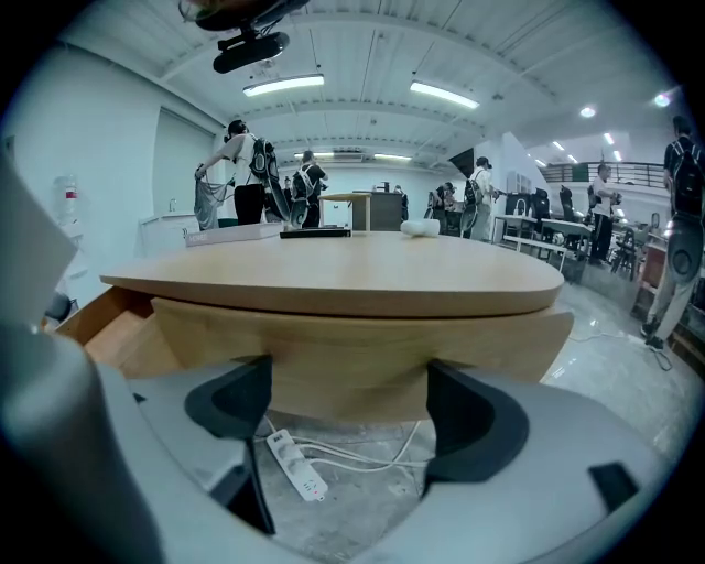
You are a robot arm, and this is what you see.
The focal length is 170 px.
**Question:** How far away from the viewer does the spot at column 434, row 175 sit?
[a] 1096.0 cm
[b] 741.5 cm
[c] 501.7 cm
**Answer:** c

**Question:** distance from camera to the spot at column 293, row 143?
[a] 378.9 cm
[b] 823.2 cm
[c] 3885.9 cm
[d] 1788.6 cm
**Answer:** a

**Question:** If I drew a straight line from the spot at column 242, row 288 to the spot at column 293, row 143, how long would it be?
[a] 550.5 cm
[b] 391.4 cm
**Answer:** a

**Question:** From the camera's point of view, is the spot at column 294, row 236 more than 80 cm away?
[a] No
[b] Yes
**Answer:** a

